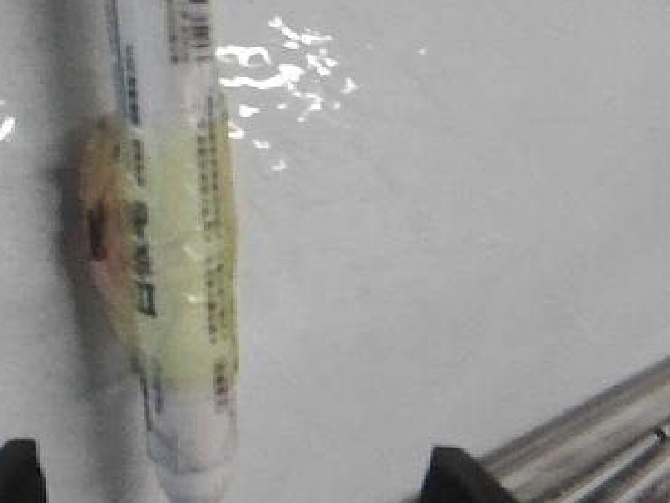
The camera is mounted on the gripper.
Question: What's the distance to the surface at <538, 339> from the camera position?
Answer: Around 10.1 inches.

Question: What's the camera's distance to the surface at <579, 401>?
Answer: Roughly 10.8 inches.

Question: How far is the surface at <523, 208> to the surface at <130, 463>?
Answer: ~4.9 inches

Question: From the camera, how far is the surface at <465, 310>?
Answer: Approximately 9.2 inches.

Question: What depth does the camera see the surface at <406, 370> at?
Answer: 8.8 inches or so.

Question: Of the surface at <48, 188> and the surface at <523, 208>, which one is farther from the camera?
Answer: The surface at <523, 208> is further away.

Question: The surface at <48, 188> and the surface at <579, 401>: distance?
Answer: 7.2 inches or so.

